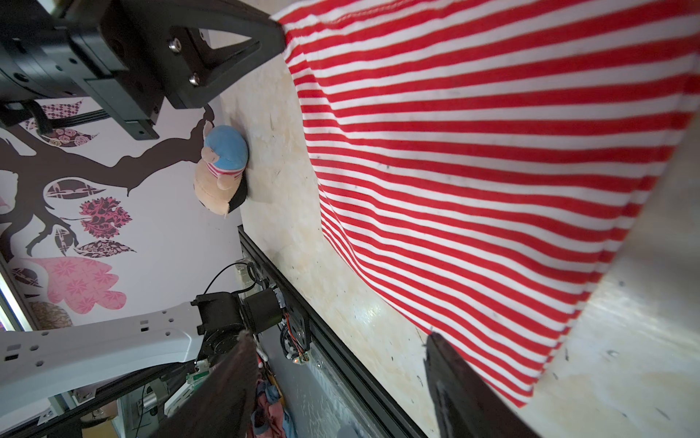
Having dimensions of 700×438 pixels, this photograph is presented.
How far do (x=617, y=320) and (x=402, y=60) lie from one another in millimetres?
152

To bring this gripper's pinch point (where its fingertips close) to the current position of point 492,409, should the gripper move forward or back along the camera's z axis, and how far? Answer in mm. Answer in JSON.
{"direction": "back", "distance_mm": 32}

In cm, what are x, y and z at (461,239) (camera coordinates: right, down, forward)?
(6.9, 1.5, 14.3)

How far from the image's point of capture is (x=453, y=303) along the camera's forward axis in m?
0.156

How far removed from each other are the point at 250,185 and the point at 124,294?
1.362ft

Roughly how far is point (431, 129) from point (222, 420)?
0.150 metres

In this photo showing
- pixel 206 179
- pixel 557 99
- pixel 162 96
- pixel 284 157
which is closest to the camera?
pixel 557 99

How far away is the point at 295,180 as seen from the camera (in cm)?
32.8

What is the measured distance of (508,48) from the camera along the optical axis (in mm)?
103

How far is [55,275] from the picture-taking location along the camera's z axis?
517mm

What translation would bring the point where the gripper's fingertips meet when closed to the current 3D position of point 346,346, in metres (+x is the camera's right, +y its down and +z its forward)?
(0.004, 0.111, 0.222)

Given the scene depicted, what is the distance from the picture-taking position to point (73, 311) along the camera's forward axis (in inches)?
21.45

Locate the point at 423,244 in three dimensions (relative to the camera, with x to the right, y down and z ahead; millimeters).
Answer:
(55, 20, 165)

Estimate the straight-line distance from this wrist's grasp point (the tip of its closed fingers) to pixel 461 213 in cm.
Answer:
9.5

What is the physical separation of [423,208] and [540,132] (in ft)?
0.230

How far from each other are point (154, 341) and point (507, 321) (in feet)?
1.271

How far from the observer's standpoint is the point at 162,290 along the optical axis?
0.639 meters

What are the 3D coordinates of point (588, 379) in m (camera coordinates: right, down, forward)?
(0.114, 0.072, 0.113)

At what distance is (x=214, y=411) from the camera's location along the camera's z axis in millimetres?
68

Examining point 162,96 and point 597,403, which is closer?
point 597,403

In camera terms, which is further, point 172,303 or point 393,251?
point 172,303

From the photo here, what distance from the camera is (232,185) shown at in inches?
18.82

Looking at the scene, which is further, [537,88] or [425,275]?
[425,275]

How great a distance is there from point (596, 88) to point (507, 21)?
0.138ft

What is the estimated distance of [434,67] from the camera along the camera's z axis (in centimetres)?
12.9

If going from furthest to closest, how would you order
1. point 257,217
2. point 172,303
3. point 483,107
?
1. point 172,303
2. point 257,217
3. point 483,107

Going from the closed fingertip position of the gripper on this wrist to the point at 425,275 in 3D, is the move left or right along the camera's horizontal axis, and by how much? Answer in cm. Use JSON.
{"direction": "right", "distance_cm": 5.7}
